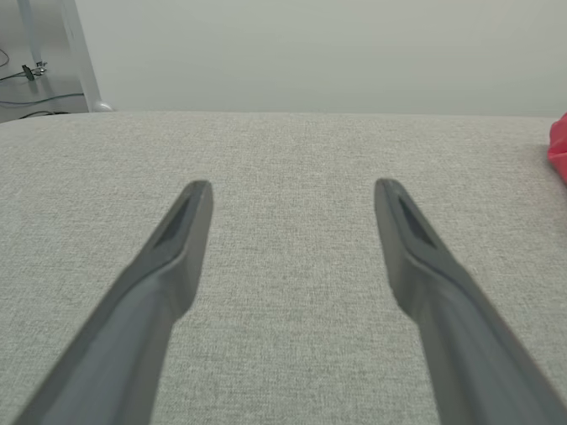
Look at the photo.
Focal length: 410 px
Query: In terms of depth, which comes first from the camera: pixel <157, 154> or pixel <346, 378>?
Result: Pixel <346, 378>.
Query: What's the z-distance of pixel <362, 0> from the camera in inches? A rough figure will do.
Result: Roughly 21 inches.
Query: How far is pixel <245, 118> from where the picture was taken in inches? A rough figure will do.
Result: Roughly 16 inches.
